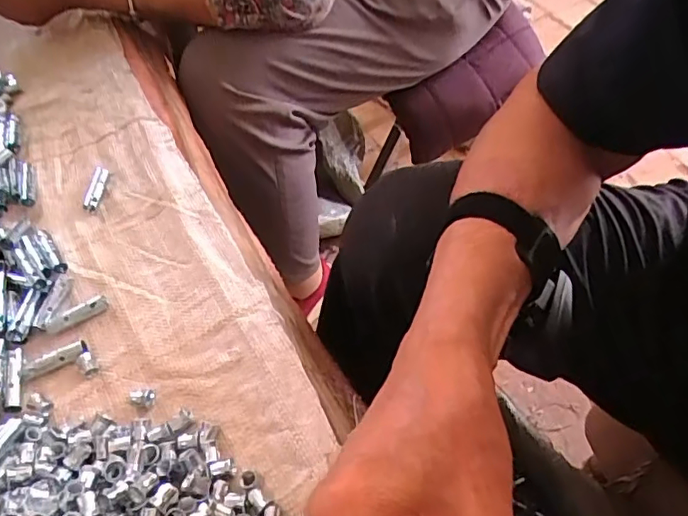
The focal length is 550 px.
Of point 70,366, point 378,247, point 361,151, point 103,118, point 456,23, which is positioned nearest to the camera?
point 70,366

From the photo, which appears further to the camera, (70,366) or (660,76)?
(70,366)

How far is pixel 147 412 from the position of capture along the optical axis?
1.094 feet

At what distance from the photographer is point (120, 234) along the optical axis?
0.420 meters

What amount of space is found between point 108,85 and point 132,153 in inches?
3.94

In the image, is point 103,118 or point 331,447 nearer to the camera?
point 331,447

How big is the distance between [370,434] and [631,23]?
24.8 centimetres

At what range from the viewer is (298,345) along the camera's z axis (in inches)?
14.01

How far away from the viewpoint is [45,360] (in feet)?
1.161

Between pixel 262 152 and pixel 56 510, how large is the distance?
42.0 cm

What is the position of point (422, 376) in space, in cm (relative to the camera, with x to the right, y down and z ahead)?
(3.2, 4.8, 22.3)

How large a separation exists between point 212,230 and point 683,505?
50.0cm

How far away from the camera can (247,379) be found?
0.338m

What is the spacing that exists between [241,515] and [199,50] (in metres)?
0.447

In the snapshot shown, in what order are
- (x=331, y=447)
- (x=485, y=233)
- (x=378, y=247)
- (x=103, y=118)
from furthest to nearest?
(x=103, y=118) → (x=378, y=247) → (x=331, y=447) → (x=485, y=233)

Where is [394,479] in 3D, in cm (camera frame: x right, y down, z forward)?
(1.7, 7.8, 19.3)

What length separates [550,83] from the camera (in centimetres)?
34.8

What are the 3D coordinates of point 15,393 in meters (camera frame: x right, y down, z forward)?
(-0.206, 0.085, 0.346)

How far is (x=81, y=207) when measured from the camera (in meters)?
0.445

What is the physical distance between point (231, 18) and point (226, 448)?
0.409 metres

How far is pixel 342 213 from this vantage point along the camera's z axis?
3.174 feet

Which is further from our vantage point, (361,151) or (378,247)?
(361,151)

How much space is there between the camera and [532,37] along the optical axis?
829 mm
